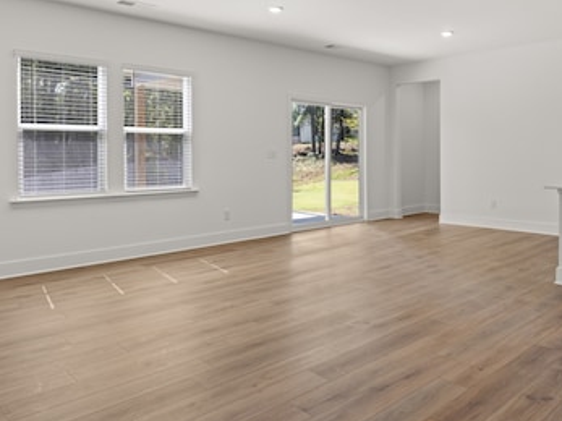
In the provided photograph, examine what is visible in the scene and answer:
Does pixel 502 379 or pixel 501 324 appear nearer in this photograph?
pixel 502 379

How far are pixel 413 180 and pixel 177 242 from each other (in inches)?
207

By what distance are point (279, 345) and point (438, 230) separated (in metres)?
5.00

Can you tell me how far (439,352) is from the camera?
3.00 metres

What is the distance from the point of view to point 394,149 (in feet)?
28.8

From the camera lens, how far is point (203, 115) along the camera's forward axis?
6259mm

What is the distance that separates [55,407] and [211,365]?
802mm

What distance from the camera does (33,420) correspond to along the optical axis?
2.36m

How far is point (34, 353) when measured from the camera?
312cm

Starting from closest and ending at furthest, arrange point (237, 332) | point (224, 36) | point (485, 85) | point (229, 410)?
point (229, 410) → point (237, 332) → point (224, 36) → point (485, 85)

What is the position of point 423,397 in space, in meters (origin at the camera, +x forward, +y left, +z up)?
(2.47, -0.71, -0.91)

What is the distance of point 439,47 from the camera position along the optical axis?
7.17 meters

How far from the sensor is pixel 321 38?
21.4ft

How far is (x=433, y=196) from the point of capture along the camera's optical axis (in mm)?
9772

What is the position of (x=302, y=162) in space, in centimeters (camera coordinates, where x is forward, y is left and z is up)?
(766, -34, 78)

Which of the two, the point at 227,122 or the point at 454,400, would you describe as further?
the point at 227,122

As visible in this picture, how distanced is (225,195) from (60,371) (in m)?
3.94

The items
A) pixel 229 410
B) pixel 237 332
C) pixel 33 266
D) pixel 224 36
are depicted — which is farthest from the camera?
pixel 224 36

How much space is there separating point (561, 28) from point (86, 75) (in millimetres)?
5885

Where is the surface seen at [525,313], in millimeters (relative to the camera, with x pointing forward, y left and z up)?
(3646, -1829, -755)

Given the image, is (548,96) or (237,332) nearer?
(237,332)

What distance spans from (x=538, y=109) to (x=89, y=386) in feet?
22.6

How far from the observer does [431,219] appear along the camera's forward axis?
8.72 meters
